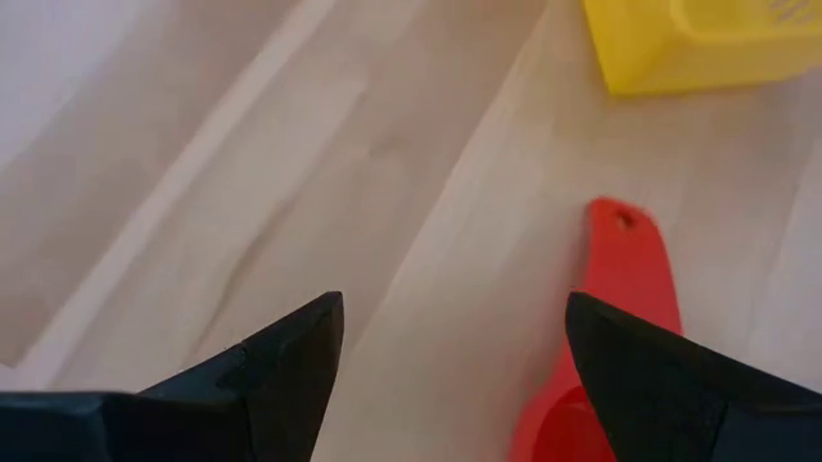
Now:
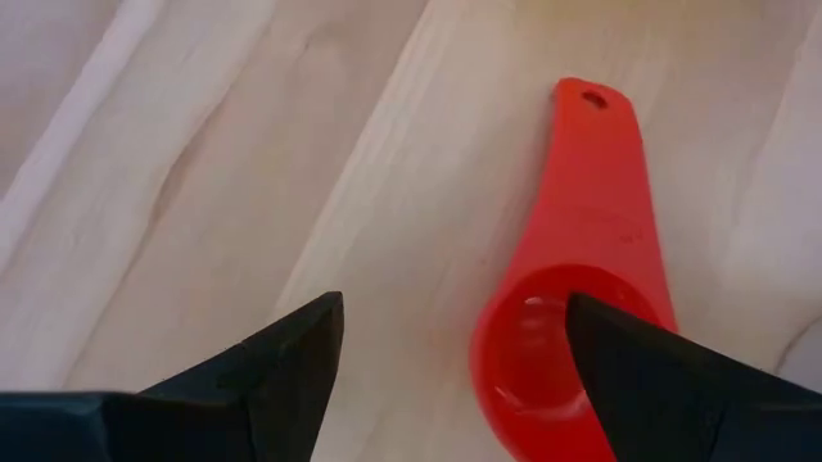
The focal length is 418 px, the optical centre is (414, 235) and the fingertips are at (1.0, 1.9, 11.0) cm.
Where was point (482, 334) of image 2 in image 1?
[532, 435]
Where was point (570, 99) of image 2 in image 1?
[603, 215]
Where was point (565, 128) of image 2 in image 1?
[600, 240]
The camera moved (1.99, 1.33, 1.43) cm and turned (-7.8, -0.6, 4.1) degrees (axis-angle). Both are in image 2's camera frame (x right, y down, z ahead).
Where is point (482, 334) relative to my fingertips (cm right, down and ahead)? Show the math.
Match in image 1: (532, 435)
Lens distortion: small
Without the rotation = (532, 435) rotated by (7.8, 0.6, -4.1) degrees = (542, 361)
Parallax in x = 542 - 482 = 60 px
Pixels from centre = 542 - 414 = 128 px
Depth = (focal length * move right - pixels from centre * move ahead) / parallax = (418 * 1.99 - 128 * 1.43) / 60 = (831.82 - 183.04) / 60 = 648.78 / 60 = 10.8 cm
Right of the camera = (x - centre x) * depth / focal length = (482 - 414) * 10.8 / 418 = 1.8 cm
Down from the camera = (y - centre y) * depth / focal length = (334 - 235) * 10.8 / 418 = 2.6 cm
Offset = (right, down, depth) - fingertips = (1.8, 2.6, 10.8) - (1.0, 1.9, 11.0) = (0.8, 0.7, -0.2) cm
Would the fingertips close on that exact spot? yes
